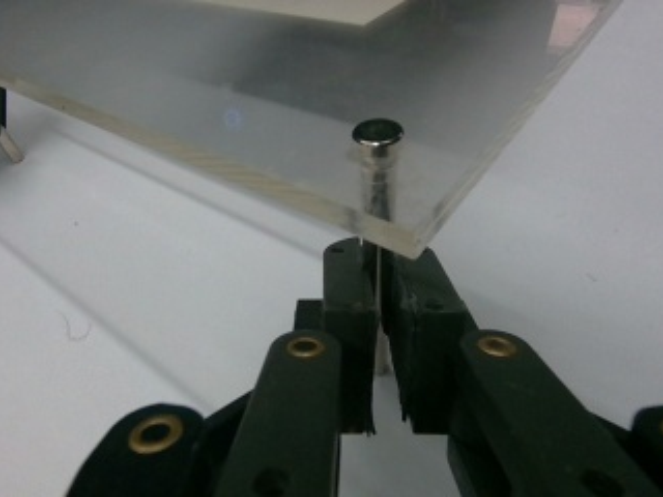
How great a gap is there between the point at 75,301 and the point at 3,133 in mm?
109

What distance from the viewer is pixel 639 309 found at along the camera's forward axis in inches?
4.44

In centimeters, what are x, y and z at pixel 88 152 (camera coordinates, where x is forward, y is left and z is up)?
(21.3, 11.5, 4.6)

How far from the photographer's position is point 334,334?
7.5 centimetres

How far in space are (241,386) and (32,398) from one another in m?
0.068

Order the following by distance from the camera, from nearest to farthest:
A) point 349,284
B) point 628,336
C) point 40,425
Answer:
point 349,284 < point 628,336 < point 40,425

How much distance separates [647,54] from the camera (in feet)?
0.553

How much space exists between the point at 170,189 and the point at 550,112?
0.148 metres

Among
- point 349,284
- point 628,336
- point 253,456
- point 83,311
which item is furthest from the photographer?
point 83,311

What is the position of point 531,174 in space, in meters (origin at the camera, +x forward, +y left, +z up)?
(0.146, -0.065, 0.024)

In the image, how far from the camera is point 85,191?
0.636ft

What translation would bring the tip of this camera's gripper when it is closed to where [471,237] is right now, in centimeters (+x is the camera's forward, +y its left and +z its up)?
(2.5, -3.3, 1.0)

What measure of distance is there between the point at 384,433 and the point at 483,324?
3.9 cm

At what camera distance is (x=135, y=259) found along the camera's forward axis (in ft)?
0.534

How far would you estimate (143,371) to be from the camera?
134mm

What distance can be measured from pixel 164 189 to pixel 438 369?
147 millimetres

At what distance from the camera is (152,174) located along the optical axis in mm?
191

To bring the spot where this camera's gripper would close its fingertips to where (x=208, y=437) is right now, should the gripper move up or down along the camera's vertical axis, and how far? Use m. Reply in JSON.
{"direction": "down", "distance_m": 0.017}

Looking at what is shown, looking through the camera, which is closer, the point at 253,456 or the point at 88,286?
the point at 253,456

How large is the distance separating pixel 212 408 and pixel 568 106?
0.511ft

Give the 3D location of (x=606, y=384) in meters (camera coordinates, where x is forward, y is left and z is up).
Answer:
(0.104, -0.064, -0.032)

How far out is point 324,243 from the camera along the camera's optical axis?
14.8 centimetres

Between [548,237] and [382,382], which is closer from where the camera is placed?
[382,382]

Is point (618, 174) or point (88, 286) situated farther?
point (88, 286)

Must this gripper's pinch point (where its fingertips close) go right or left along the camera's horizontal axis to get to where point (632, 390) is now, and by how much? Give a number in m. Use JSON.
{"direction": "right", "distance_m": 0.060}

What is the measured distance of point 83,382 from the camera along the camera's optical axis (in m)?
0.136

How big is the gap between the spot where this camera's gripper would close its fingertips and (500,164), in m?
0.071
